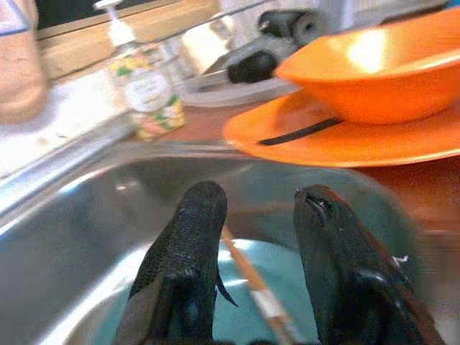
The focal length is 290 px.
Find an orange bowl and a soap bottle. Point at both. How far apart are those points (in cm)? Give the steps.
Orange bowl: pixel (392, 73), depth ≈ 16.7 cm
Soap bottle: pixel (138, 71), depth ≈ 38.3 cm
Gap across the image ≈ 23.1 cm
Depth gap = 38.3 - 16.7 = 21.6 cm
Total distance = √(gap across the image² + depth gap²) = √(23.1² + 21.6²) = 31.6 cm
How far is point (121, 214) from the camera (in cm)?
38.5
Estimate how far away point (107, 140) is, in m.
0.441
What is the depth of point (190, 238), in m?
0.067
